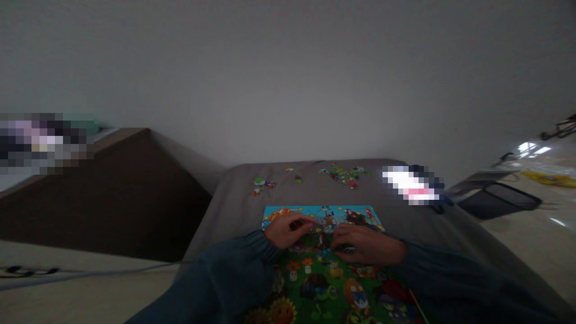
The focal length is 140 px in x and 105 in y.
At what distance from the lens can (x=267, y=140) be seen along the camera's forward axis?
0.612 metres

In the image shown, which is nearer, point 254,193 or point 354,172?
point 254,193

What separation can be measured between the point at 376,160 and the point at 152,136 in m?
0.815

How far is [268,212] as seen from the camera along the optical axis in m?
0.399

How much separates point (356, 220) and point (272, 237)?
9.08 inches

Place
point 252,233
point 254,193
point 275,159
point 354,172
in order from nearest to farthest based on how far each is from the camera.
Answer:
point 252,233 < point 254,193 < point 354,172 < point 275,159

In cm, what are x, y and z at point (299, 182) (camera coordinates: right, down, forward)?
(2.3, 9.0, 48.9)

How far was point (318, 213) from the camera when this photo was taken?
0.392 meters

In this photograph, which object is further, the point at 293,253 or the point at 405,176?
the point at 405,176

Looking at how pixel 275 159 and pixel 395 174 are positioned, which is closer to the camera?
pixel 395 174

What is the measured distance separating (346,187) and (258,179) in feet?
0.981

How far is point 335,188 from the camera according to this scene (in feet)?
1.523

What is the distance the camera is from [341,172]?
0.529 metres

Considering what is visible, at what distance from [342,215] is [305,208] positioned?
0.102m

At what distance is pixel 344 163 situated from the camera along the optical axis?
57.2 cm

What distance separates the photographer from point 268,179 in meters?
0.505

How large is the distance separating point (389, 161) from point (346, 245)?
455 millimetres

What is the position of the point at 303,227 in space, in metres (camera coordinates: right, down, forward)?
(0.024, 0.181, 0.303)

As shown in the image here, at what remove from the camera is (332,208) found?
40.4 cm

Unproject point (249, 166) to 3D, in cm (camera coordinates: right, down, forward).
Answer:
(-17.1, 2.1, 57.5)

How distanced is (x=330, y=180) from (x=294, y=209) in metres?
0.179

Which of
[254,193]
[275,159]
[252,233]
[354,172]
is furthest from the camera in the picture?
[275,159]

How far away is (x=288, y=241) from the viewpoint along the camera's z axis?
0.277 metres
